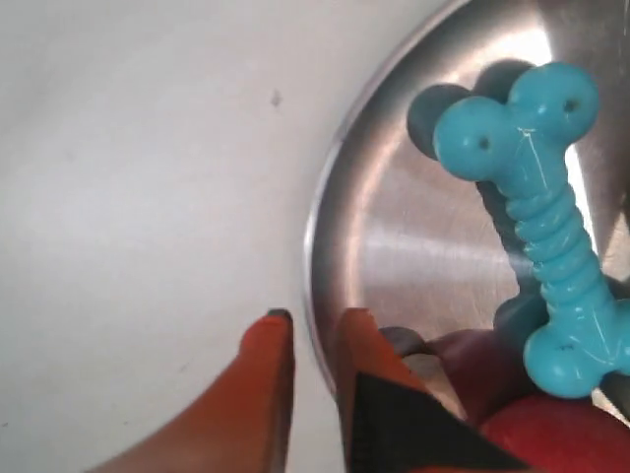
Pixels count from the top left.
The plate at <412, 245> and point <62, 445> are 20.6 cm apart.
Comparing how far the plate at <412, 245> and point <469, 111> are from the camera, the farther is the plate at <412, 245>.
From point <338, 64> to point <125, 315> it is 15.1 cm.
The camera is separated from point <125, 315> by 23.1 cm.
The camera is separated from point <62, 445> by 25.2 cm.
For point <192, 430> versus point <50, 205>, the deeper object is point <50, 205>.
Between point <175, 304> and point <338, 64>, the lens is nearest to point <338, 64>.
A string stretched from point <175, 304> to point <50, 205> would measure 7.1 cm.
